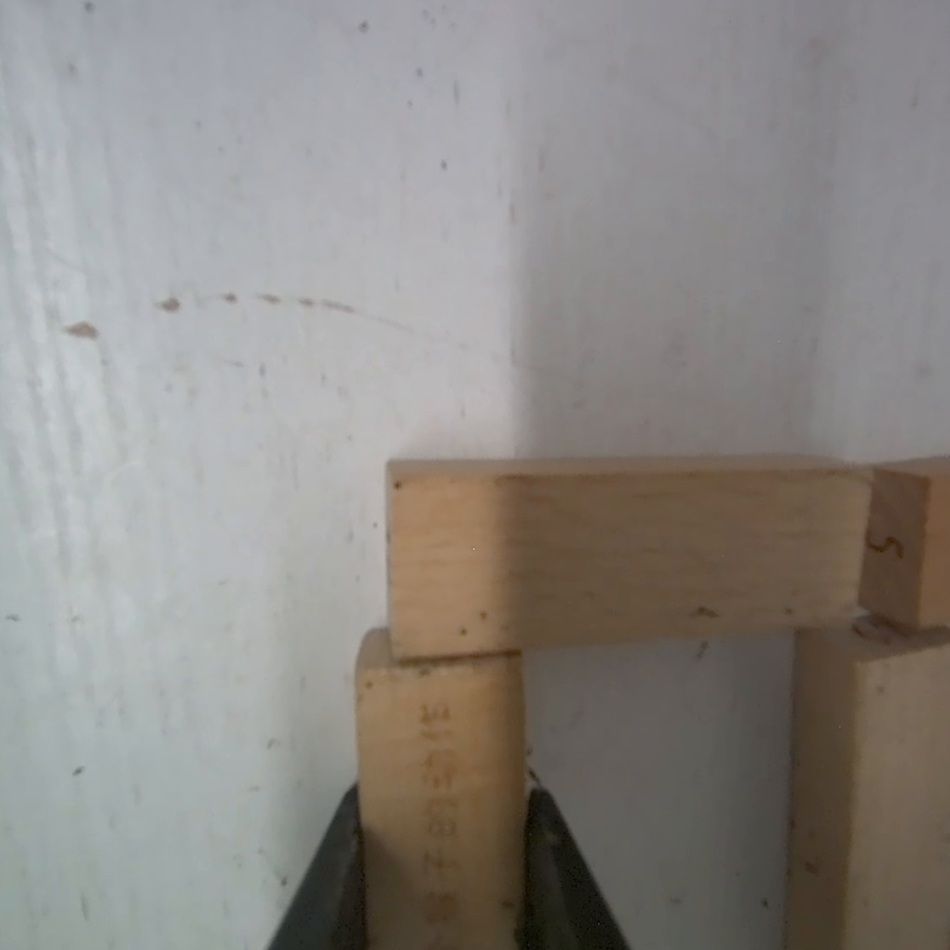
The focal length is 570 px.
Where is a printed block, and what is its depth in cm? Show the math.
Location: (441, 873)
Endpoints: (362, 821), (525, 818)
Size in the image = √((525 − 362)² + (821 − 818)²) = 163 px
Actual size ≈ 2.4 cm
Distance from the camera = focal length × actual size / size in the image = 570 × 2.4 / 163 = 8.4 cm
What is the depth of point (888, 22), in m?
0.09
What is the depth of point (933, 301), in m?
0.10
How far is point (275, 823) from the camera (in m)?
0.09
